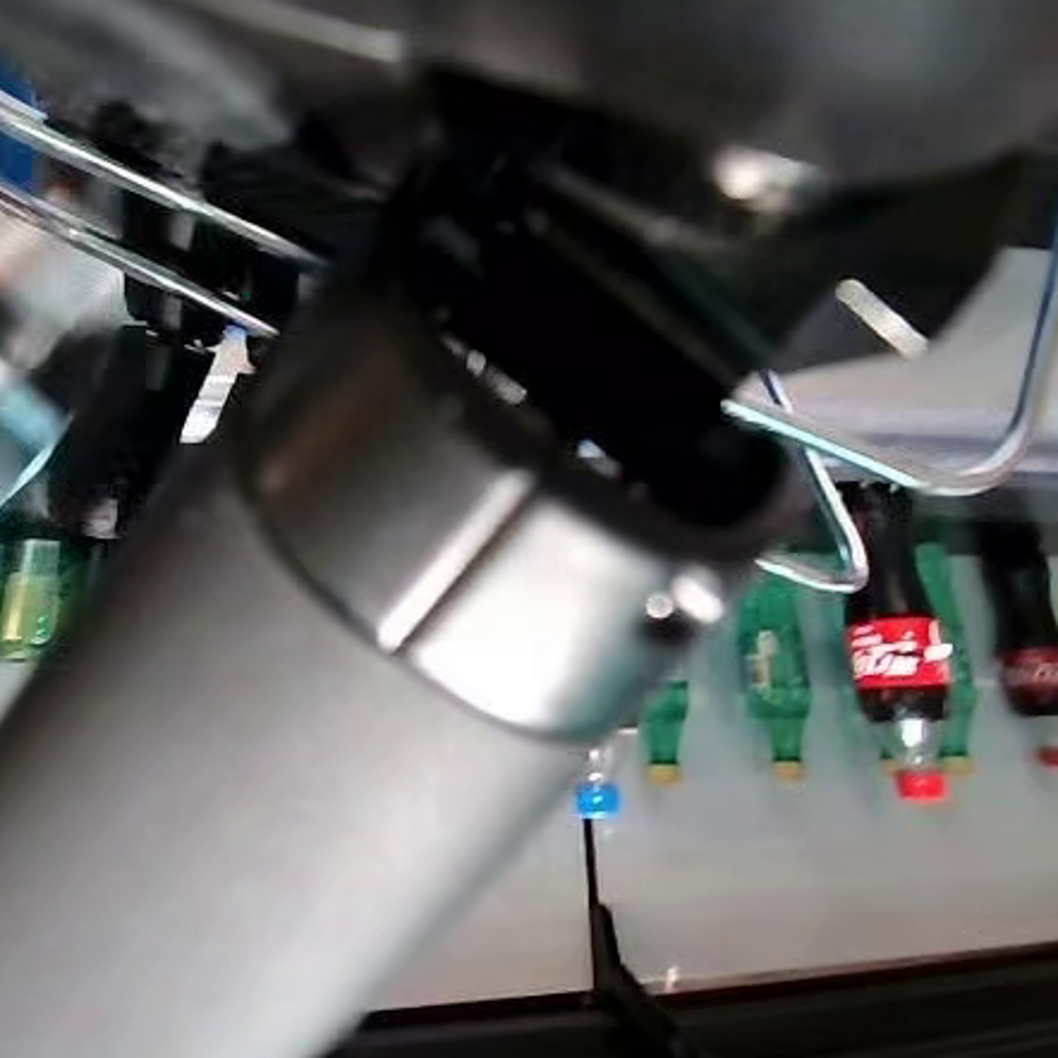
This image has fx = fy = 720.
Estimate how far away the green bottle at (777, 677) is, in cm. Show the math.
Real span ≈ 5.2 cm
Endpoints: (746, 682), (805, 674)
Span in pixels = √((805 - 746)² + (682 - 674)²) = 60 px
Distance = focal length × real span / span in pixels = 720 × 5.2 / 60 = 62.4 cm
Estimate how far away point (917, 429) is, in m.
0.479
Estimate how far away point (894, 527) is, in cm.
50.1
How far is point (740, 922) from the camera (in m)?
0.634
